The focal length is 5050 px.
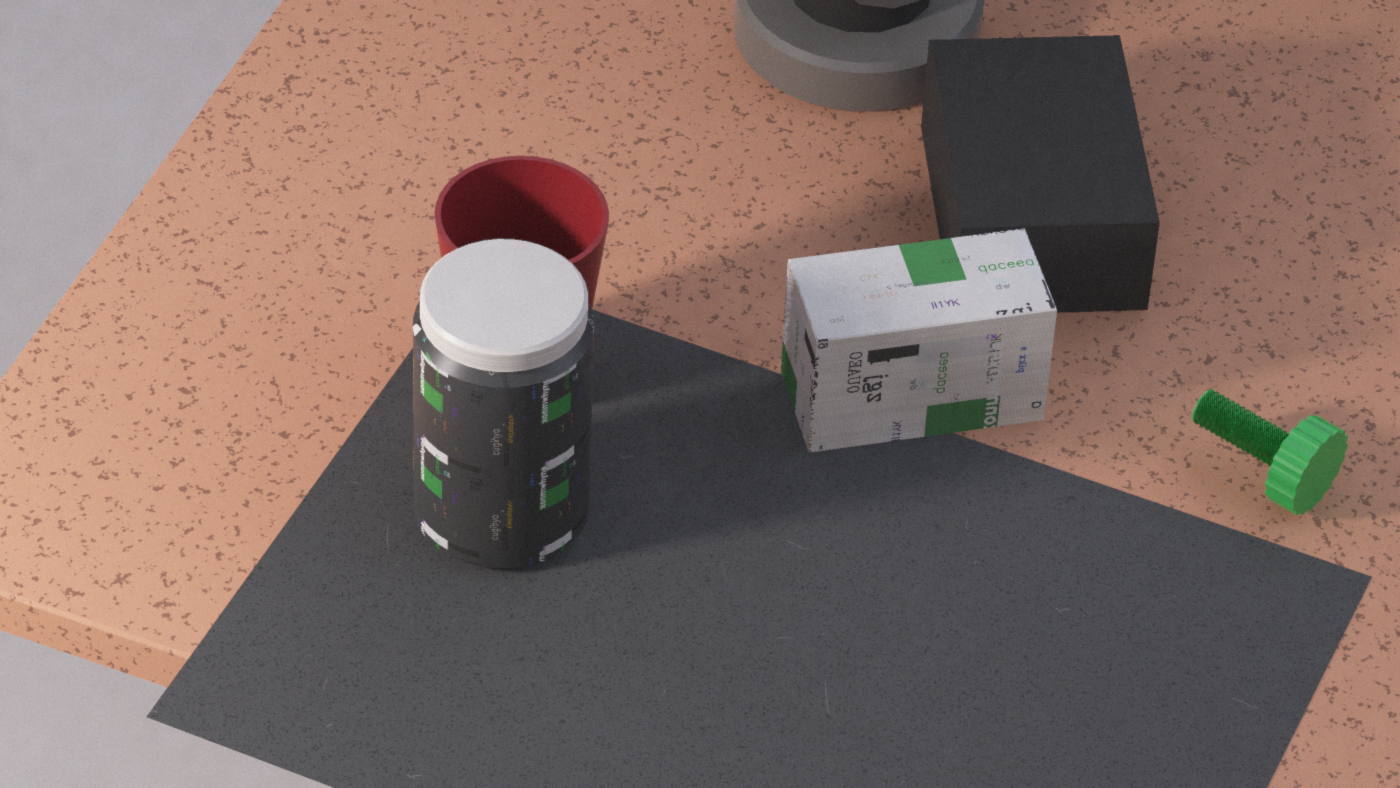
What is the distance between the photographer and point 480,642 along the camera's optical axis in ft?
8.006

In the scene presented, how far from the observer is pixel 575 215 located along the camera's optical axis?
2.527 meters

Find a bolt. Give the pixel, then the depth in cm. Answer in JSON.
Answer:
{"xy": [1287, 454], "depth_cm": 249.5}

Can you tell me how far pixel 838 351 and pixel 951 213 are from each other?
147 mm

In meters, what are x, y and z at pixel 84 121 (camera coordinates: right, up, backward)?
(-0.461, 0.204, -3.786)

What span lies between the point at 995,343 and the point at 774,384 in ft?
0.414

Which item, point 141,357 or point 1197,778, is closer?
point 1197,778

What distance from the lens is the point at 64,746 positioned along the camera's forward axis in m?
3.347

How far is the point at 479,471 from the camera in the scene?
242.1 centimetres

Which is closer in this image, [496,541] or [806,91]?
[496,541]

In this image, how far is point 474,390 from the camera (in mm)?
2384

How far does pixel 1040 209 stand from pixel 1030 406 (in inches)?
4.14

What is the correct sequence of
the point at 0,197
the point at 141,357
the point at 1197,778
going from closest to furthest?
the point at 1197,778 → the point at 141,357 → the point at 0,197

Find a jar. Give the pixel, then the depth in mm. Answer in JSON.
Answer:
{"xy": [502, 403], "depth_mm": 2388}

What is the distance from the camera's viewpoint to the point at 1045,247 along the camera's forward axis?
8.480 ft

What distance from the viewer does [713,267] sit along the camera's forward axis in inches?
103.72

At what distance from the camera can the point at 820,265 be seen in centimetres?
252.3

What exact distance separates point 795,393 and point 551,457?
0.177m

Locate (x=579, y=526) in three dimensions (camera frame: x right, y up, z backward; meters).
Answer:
(-0.059, -0.065, -2.481)
